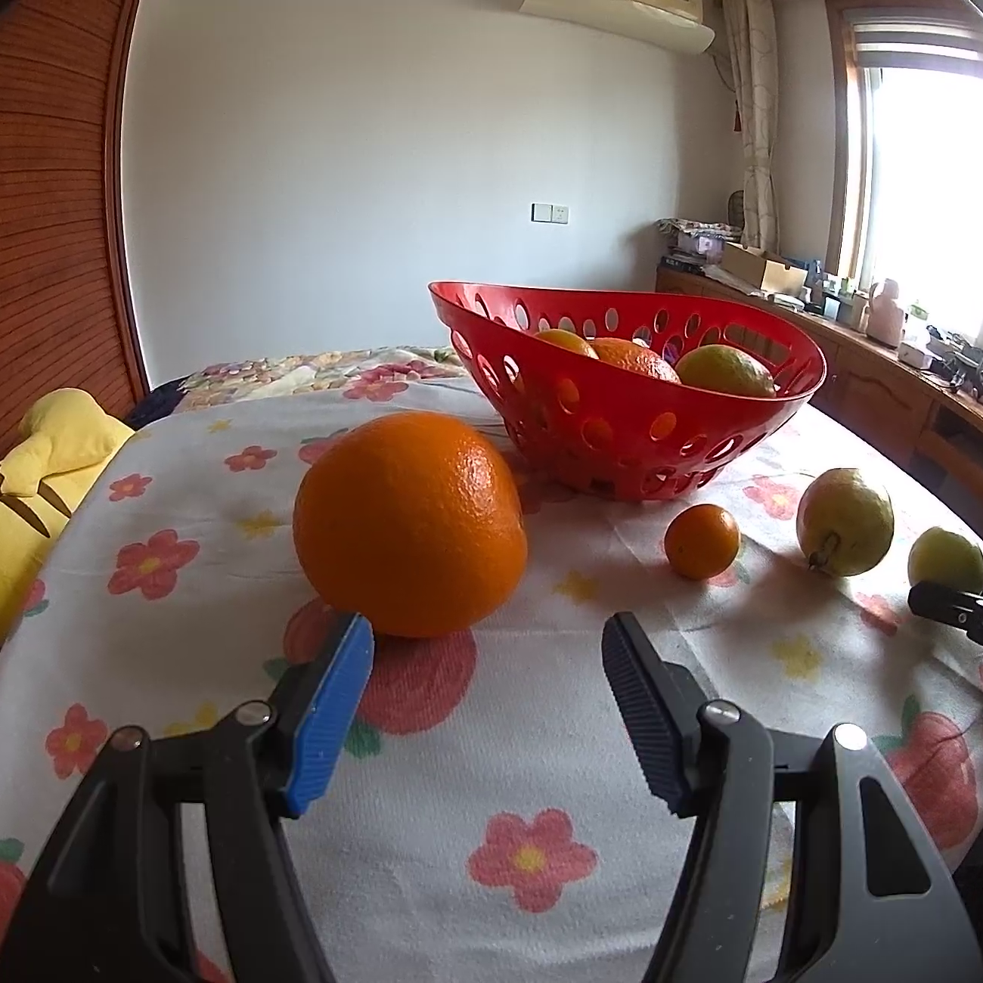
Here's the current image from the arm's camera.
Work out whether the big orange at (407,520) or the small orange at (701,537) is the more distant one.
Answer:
The small orange is deeper.
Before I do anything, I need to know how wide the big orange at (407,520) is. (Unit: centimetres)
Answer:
Something like 7.9 cm.
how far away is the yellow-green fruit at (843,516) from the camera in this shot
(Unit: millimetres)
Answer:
Looks like 177 mm.
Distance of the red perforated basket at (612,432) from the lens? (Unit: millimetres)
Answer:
About 195 mm.
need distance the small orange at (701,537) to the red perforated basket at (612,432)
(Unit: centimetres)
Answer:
The distance is about 6.1 cm.
